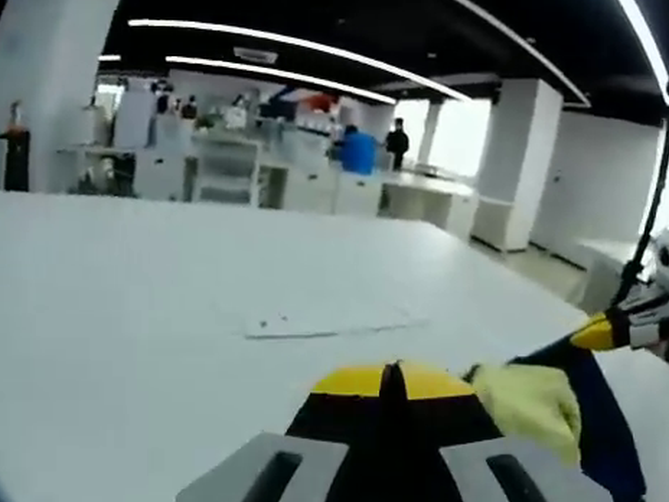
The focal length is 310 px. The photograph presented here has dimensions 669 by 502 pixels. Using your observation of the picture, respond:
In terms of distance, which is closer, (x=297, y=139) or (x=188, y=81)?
(x=297, y=139)

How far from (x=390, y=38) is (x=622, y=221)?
4381 mm

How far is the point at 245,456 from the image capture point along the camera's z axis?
5.7 cm

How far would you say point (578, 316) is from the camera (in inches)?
20.93

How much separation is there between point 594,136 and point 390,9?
3.62 m

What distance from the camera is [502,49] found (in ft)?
9.43

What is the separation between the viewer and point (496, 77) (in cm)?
382.3

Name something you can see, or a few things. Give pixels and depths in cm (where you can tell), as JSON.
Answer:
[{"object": "flat white template", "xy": [329, 323], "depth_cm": 43.3}, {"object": "yellow cloth", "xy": [531, 407]}]

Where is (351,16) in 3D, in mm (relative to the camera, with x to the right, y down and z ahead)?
(65, -3035, 3151)

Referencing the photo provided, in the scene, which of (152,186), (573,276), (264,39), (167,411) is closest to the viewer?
(167,411)

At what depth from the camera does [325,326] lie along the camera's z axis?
16.65 inches

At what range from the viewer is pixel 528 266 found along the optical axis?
3.33 meters

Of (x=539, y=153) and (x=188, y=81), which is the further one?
(x=188, y=81)

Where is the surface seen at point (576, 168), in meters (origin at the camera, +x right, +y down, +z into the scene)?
(3.712, -1.281, 3.548)

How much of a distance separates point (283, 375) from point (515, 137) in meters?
4.45

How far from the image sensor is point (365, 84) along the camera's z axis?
609.1cm

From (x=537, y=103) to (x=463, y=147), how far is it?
1855mm

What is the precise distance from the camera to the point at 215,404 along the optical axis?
0.26 metres
